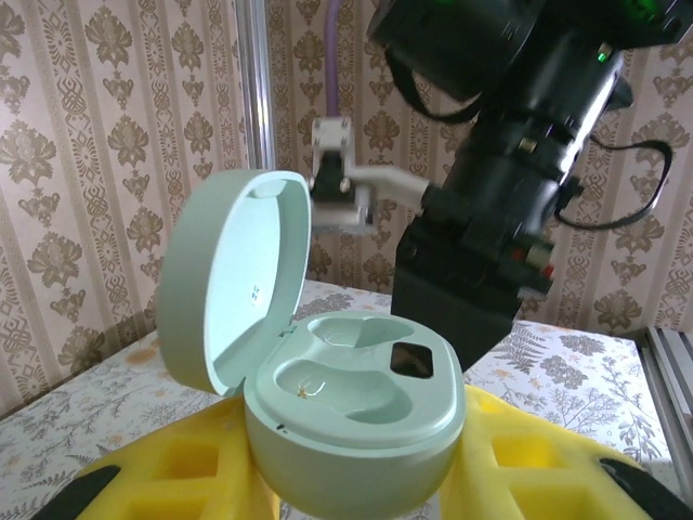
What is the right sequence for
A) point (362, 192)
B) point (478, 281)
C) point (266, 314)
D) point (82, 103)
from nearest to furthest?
1. point (266, 314)
2. point (478, 281)
3. point (362, 192)
4. point (82, 103)

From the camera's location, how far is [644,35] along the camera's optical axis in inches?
7.36

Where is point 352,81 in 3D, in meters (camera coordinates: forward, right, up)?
(0.750, 0.004, 0.319)

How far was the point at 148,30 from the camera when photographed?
0.613 m

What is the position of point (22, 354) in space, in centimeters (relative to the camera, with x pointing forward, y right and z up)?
(52.0, -40.9, -11.7)

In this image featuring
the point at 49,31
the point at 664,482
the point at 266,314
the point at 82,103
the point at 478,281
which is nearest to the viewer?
the point at 266,314

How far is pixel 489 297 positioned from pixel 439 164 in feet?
1.901

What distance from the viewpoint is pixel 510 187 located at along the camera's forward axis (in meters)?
0.196

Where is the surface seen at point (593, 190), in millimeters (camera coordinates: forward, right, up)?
(646, 376, 109)

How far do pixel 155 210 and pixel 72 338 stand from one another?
223 mm

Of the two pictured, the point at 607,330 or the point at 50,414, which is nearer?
the point at 50,414

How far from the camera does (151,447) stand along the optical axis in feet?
0.216

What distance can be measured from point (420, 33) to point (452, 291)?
115 millimetres

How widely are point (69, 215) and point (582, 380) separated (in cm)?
71.0

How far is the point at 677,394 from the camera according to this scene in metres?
0.527

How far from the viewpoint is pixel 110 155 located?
0.589 metres

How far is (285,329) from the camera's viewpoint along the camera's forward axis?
93mm

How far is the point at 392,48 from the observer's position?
19.4 centimetres

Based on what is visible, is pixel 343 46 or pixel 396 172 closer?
pixel 396 172

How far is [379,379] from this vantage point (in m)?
0.076

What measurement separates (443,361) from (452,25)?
6.20 inches

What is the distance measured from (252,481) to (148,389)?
0.553 m

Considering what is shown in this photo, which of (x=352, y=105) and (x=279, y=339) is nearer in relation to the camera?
(x=279, y=339)
